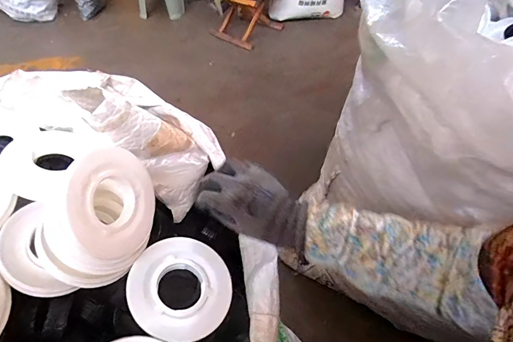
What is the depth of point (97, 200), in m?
0.404
